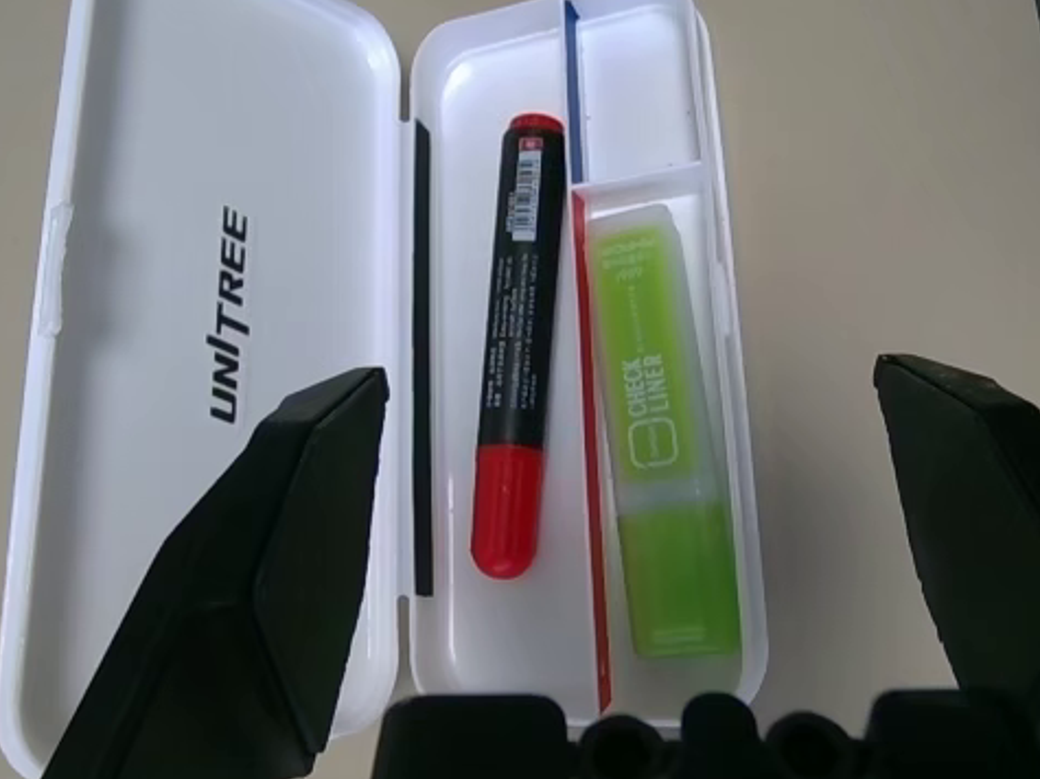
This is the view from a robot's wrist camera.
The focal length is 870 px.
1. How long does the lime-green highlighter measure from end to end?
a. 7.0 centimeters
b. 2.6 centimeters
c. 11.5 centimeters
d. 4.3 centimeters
c
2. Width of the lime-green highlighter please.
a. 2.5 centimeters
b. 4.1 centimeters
a
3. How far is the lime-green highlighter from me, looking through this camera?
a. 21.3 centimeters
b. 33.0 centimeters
a
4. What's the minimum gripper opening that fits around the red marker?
1.7 centimeters
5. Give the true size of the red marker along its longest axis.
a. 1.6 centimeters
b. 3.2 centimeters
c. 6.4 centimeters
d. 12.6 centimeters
d
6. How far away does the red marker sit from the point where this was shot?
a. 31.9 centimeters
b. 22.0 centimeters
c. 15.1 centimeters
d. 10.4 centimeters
b
